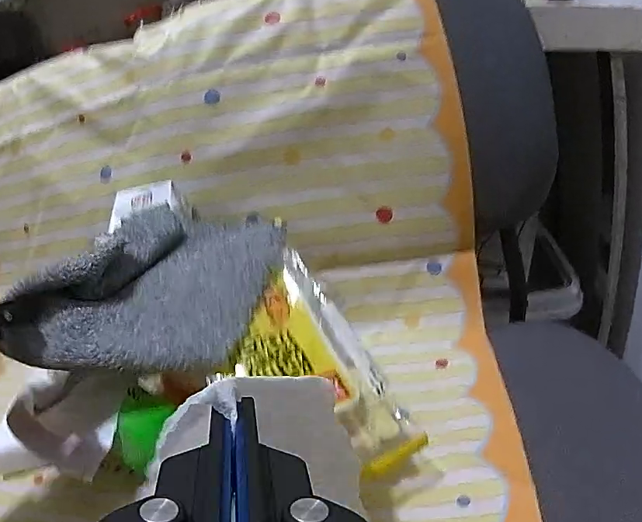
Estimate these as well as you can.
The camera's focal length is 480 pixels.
* **depth margin pixel (399, 168) over pixel (216, 502):** 35 centimeters.
* **camera depth of pixel (361, 156):** 43 centimeters.
* **estimated depth of pixel (404, 33):** 41 centimeters.
* **pixel (80, 502) vs pixel (180, 33) farther:** Pixel (180, 33).
